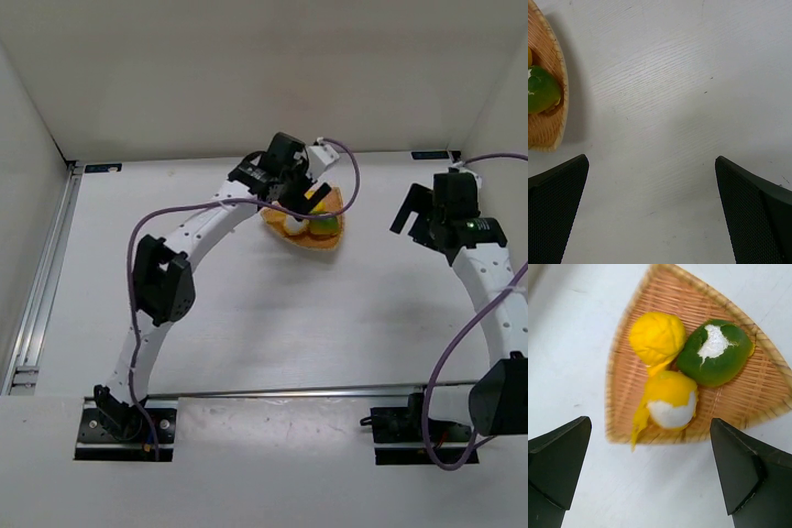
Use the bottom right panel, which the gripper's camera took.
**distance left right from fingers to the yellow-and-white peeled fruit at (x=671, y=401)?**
Centering the tool tip on the yellow-and-white peeled fruit at (x=671, y=401) calls for a sideways translation of 2.0 centimeters right.

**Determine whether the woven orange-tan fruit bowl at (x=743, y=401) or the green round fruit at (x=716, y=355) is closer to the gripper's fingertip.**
Of the green round fruit at (x=716, y=355) and the woven orange-tan fruit bowl at (x=743, y=401), the fingertips are closer to the green round fruit.

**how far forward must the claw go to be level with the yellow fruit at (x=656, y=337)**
The gripper's remaining advance to be level with the yellow fruit at (x=656, y=337) is 10.8 centimeters.

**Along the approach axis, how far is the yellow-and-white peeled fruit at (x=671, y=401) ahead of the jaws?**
The remaining forward travel before the fingers are even with the yellow-and-white peeled fruit at (x=671, y=401) is 5.3 centimeters.

